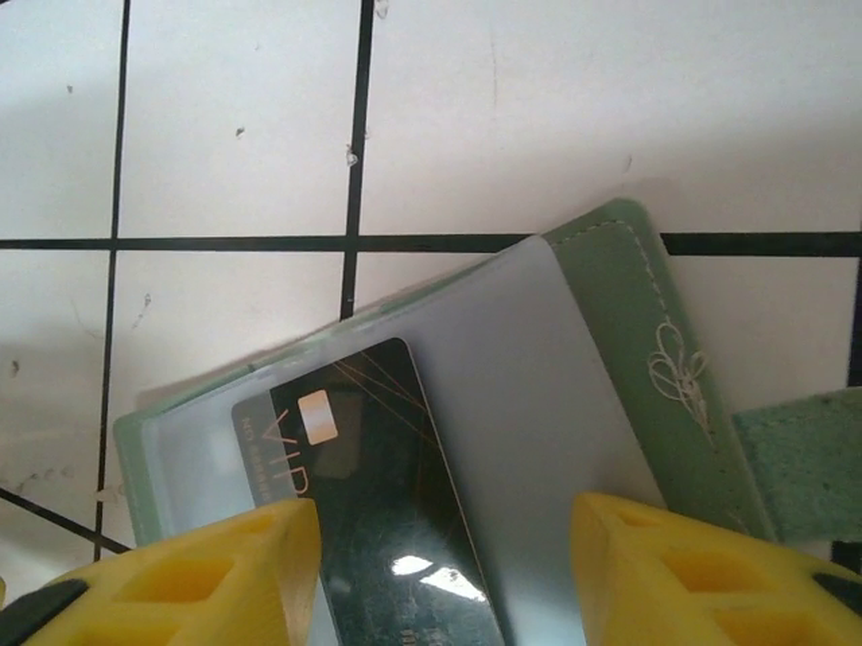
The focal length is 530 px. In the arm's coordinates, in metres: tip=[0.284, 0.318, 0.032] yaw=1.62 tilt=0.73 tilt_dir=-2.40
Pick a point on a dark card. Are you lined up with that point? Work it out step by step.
Dark card: at (377, 498)
Where the gripper would land if it went straight down: (475, 506)
Offset right in the image ~ -0.023 m
Offset up in the image ~ 0.000 m
Image right, in the arm's axes = (cos(yaw), sin(yaw)) = (cos(1.62), sin(1.62)) = (-0.049, 0.999)
Image up, in the arm's axes = (-sin(yaw), cos(yaw)) = (-0.999, -0.049)
Move = offset right * image right + offset up * image up = -0.023 * (-0.049, 0.999) + 0.000 * (-0.999, -0.049) = (0.001, -0.023) m
Target = tip + move = (0.284, 0.318) + (0.001, -0.023) = (0.285, 0.295) m
Length of the move = sqrt(0.001**2 + (-0.023)**2) = 0.023 m
Lined up (within 0.02 m)? 0.023 >= 0.02, so no
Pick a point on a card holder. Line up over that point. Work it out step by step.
Card holder: at (633, 335)
Where the gripper would land if it went straight down: (475, 506)
Offset right in the image ~ 0.030 m
Offset up in the image ~ 0.033 m
Image right, in the arm's axes = (cos(yaw), sin(yaw)) = (cos(1.62), sin(1.62)) = (-0.049, 0.999)
Image up, in the arm's axes = (-sin(yaw), cos(yaw)) = (-0.999, -0.049)
Move = offset right * image right + offset up * image up = 0.030 * (-0.049, 0.999) + 0.033 * (-0.999, -0.049) = (-0.034, 0.028) m
Target = tip + move = (0.284, 0.318) + (-0.034, 0.028) = (0.250, 0.346) m
Length of the move = sqrt((-0.034)**2 + 0.028**2) = 0.044 m
Lined up before moving (within 0.02 m)? 0.044 >= 0.02, so no
